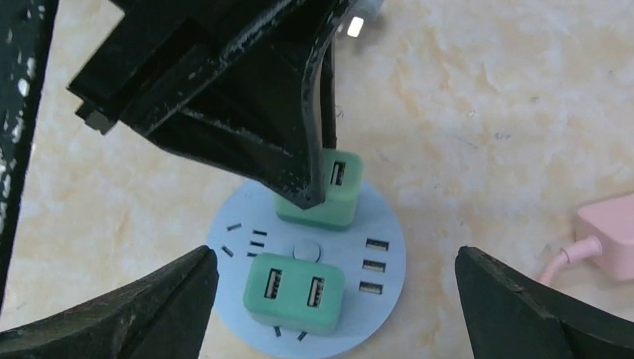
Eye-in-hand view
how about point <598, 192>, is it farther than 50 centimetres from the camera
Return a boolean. False
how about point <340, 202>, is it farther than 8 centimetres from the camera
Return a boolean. True
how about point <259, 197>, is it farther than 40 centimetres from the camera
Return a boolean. False
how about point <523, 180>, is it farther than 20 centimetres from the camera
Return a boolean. True
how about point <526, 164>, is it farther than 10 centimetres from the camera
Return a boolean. True
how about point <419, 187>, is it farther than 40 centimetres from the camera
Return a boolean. False
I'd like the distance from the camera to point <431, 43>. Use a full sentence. The distance between the lens and point <431, 43> is 30.8 centimetres.
